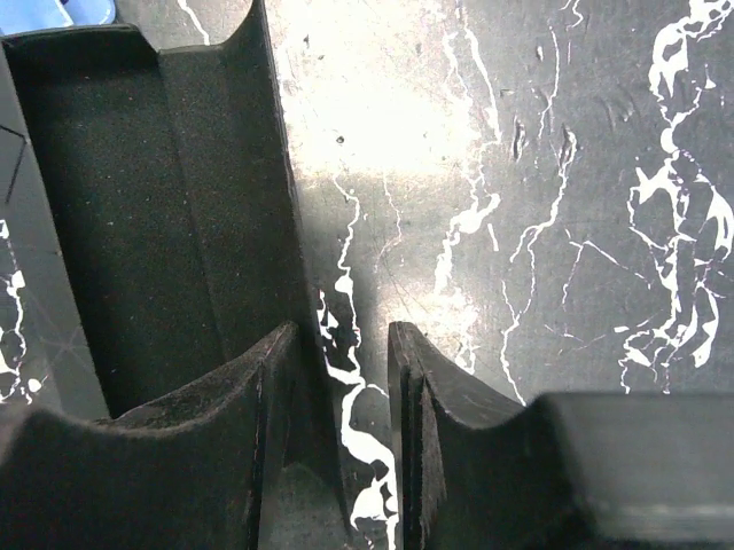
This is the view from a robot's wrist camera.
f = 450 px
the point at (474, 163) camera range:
0.179m
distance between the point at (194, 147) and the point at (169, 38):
0.038m
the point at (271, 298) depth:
0.166m
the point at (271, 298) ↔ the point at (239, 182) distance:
0.043m
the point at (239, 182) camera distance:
0.163m
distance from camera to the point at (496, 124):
0.177m
